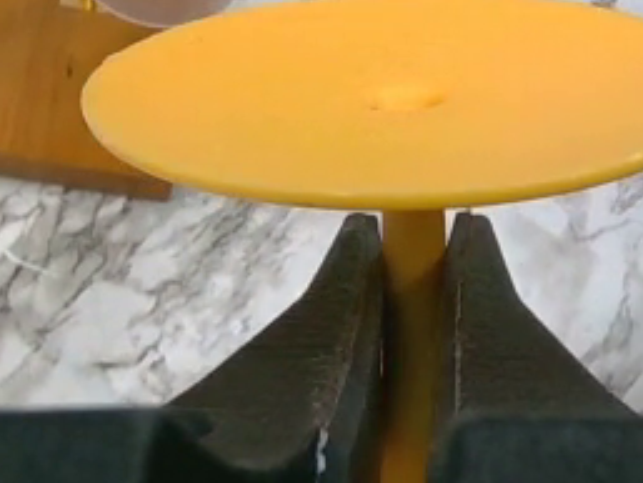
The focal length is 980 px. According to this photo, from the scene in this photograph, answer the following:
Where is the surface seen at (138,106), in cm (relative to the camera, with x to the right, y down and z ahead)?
(-2.1, -1.6, 11.5)

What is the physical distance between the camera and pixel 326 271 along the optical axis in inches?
4.77

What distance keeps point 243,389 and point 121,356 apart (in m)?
0.37

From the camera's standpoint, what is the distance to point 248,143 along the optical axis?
10.5 centimetres

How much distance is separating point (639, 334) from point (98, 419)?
0.49m

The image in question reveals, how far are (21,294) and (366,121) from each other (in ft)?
1.21

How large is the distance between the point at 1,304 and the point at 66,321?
2.8 centimetres

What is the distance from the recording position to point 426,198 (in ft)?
0.30

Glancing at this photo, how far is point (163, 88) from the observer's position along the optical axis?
12.0 centimetres

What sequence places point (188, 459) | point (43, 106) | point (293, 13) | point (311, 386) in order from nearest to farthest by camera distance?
point (188, 459) < point (311, 386) < point (293, 13) < point (43, 106)

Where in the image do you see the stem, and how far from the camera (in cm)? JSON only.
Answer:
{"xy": [409, 254], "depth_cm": 12.2}

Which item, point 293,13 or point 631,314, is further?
point 631,314

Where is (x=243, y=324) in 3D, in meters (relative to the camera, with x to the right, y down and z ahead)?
(-0.034, 0.036, 0.464)

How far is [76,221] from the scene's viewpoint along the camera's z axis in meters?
0.47

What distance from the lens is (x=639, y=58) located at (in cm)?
11.8

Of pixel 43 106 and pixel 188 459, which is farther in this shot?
pixel 43 106

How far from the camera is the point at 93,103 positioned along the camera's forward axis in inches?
4.57

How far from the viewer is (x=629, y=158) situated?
93mm
